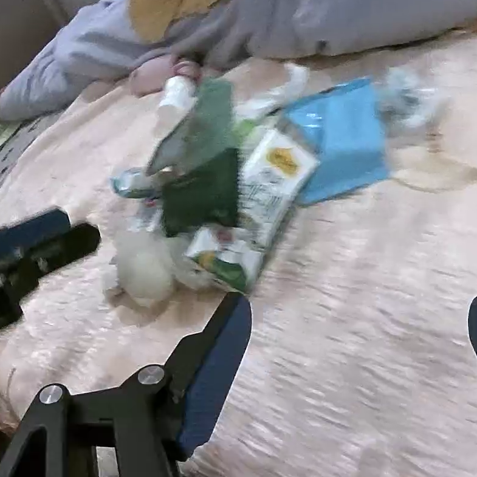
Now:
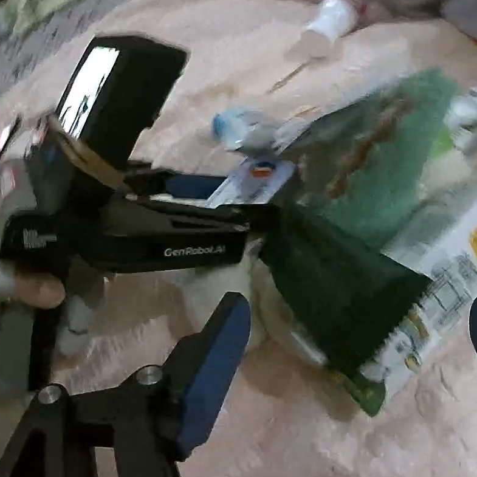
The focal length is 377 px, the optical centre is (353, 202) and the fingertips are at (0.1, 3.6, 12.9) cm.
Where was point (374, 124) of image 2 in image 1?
[189, 127]
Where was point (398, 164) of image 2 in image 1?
[210, 140]
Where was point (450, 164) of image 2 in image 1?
[258, 135]
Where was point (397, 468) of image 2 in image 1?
[280, 324]
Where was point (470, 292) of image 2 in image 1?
[282, 191]
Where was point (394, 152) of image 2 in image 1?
[205, 135]
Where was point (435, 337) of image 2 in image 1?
[266, 224]
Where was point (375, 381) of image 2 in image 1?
[232, 263]
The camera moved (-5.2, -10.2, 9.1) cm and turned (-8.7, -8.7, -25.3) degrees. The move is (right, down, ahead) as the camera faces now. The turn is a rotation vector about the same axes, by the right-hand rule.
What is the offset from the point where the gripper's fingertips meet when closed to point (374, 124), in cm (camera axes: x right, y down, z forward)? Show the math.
Match in image 1: (189, 127)
Lens distortion: too large to triangulate
Depth by eye ~ 17.5 cm
Right of the camera = (x - centre x) * depth / focal length = (374 - 353) * 17.5 / 377 = 1.0 cm
Down from the camera = (y - centre y) * depth / focal length = (124 - 202) * 17.5 / 377 = -3.6 cm
Offset = (right, down, depth) - fingertips = (1.0, -3.6, 17.5) - (0.1, 3.6, 12.9) = (0.9, -7.2, 4.6) cm
Would closing now pinch that exact spot? no
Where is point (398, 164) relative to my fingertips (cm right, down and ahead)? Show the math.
Match in image 1: (210, 140)
Lens distortion: too large to triangulate
Depth by eye ~ 16.5 cm
Right of the camera = (x - centre x) * depth / focal length = (398 - 353) * 16.5 / 377 = 2.0 cm
Down from the camera = (y - centre y) * depth / focal length = (164 - 202) * 16.5 / 377 = -1.7 cm
Offset = (right, down, depth) - fingertips = (2.0, -1.7, 16.5) - (0.1, 3.6, 12.9) = (1.9, -5.3, 3.6) cm
Would closing now pinch that exact spot? no
